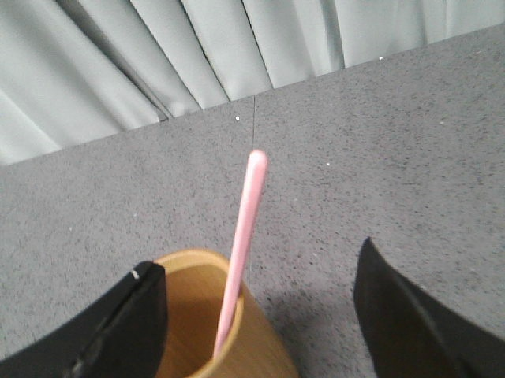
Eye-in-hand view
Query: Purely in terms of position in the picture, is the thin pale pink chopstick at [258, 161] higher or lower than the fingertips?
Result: Higher.
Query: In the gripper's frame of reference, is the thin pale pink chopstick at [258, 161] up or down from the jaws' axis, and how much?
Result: 0.025 meters up.
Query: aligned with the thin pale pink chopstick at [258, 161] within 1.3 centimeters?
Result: Nope.
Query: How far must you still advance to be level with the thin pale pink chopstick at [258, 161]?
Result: About 0.045 meters.
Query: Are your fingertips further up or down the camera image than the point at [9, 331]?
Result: Up.
